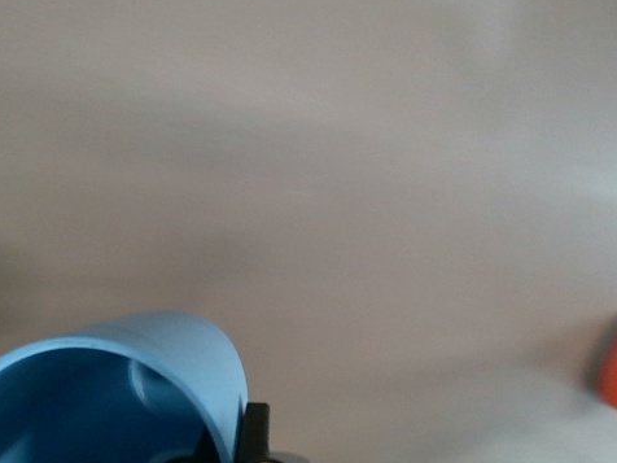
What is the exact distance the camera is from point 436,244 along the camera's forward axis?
20.42 inches

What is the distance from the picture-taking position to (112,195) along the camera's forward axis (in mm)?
309

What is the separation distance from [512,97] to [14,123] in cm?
45.6

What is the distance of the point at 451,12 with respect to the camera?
1.458 feet

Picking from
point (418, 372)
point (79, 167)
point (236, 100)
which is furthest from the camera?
point (418, 372)

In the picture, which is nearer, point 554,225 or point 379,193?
point 379,193

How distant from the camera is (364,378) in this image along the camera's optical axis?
50.9 centimetres

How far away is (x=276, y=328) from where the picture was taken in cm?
42.0

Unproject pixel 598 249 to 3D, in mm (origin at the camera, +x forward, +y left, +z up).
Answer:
(752, -416, -27)

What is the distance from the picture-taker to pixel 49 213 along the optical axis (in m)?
0.288

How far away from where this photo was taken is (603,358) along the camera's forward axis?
2.931 feet

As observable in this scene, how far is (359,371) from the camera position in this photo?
501 mm

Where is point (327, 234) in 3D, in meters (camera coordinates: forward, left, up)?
(0.427, -0.015, -0.003)

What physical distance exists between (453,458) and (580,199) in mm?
379

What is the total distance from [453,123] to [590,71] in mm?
234

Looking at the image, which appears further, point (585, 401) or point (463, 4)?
point (585, 401)

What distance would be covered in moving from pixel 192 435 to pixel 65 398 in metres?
0.065

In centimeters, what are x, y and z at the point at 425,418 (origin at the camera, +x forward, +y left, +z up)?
(60.0, -14.0, -22.4)

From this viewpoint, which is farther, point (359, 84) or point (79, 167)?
point (359, 84)

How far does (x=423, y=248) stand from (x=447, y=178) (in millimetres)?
72

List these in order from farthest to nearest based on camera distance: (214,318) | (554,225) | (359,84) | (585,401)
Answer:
1. (585,401)
2. (554,225)
3. (359,84)
4. (214,318)

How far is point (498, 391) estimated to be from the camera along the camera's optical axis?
0.693 meters

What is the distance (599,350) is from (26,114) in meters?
0.922
